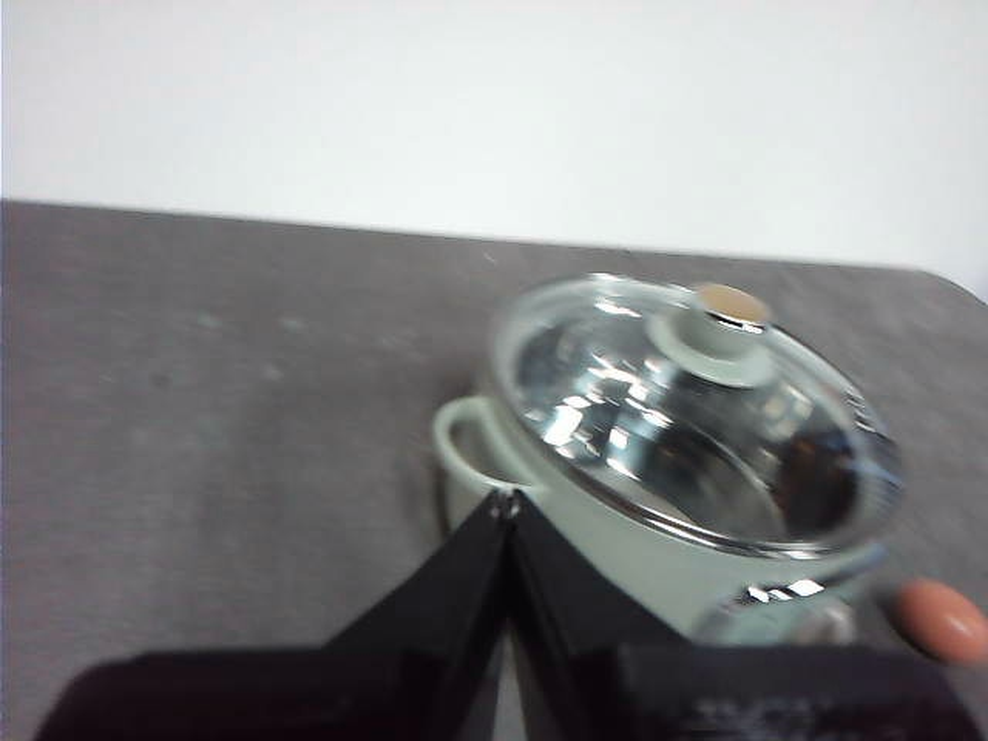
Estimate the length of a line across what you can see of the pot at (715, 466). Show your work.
True span: about 21.1 cm
Edge pixels: (488, 355), (878, 543)
Span in the image = sqrt((878 - 488)^2 + (543 - 355)^2) = 433 px
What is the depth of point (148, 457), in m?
0.45
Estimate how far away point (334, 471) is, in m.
0.47
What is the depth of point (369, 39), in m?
0.66
